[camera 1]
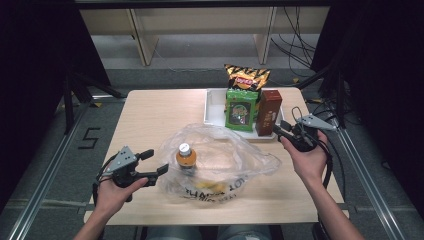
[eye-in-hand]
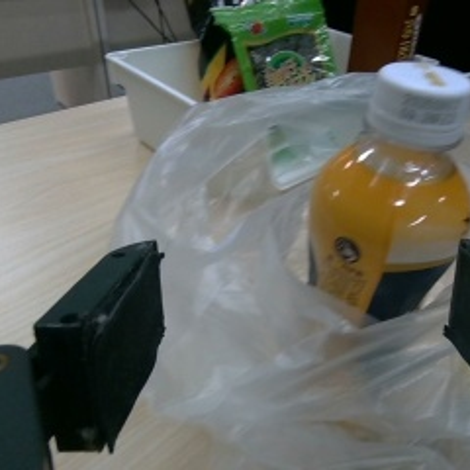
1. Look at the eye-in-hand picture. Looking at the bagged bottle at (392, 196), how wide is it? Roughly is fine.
Approx. 5 centimeters.
